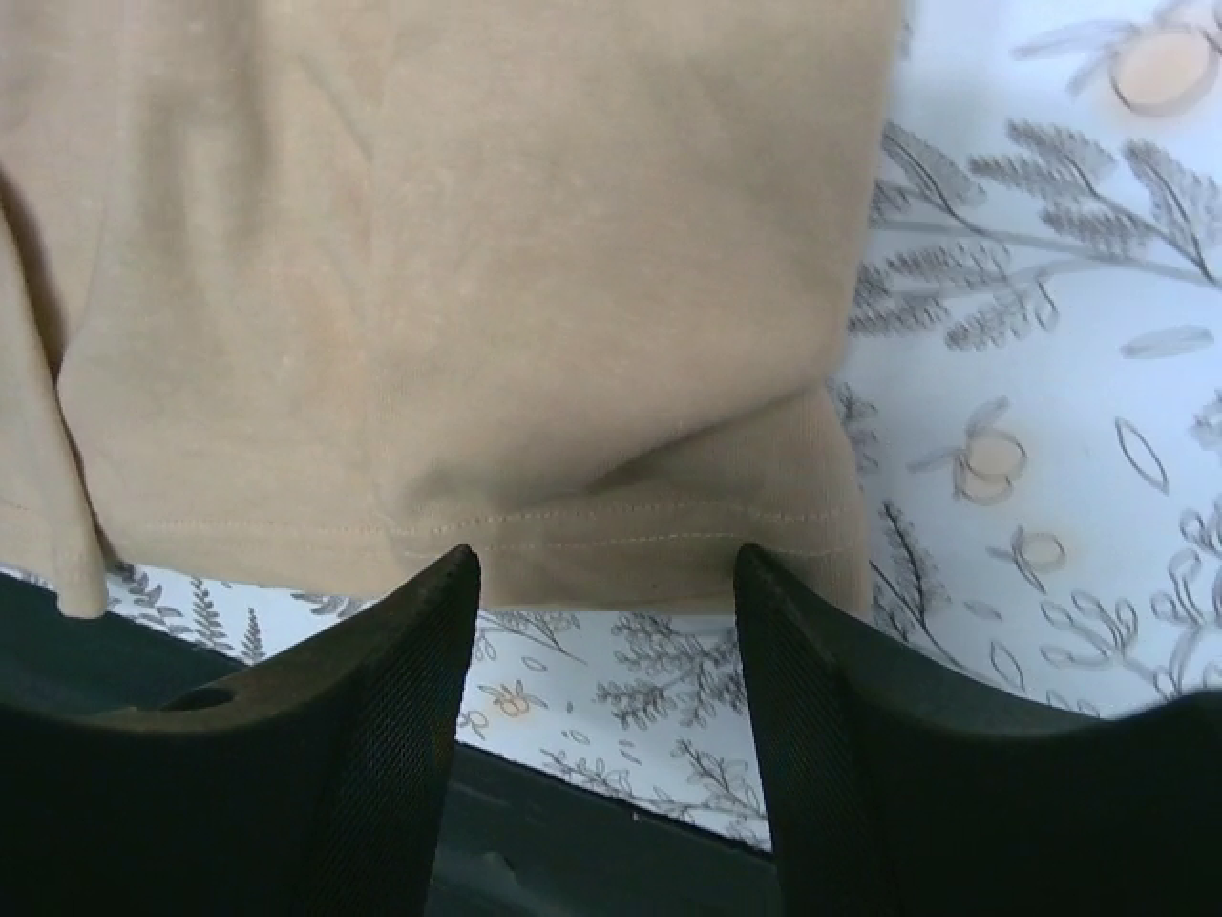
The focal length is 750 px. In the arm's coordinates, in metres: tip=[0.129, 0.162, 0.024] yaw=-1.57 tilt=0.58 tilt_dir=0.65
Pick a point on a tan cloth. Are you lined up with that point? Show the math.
Tan cloth: at (379, 285)
Spot straight below the gripper: (616, 548)
Offset right in the picture ~ -0.052 m
Offset up in the picture ~ 0.050 m
Picture right, in the arm's axes = (cos(yaw), sin(yaw)) = (cos(-1.57), sin(-1.57)) = (0.001, -1.000)
Picture up, in the arm's axes = (-sin(yaw), cos(yaw)) = (1.000, 0.001)
Move = offset right * picture right + offset up * picture up = -0.052 * (0.001, -1.000) + 0.050 * (1.000, 0.001) = (0.050, 0.052) m
New position = tip + move = (0.129, 0.162) + (0.050, 0.052) = (0.179, 0.214) m
Length of the move = sqrt(0.050**2 + 0.052**2) = 0.072 m
Lined up (within 0.02 m)? 0.072 >= 0.02, so no
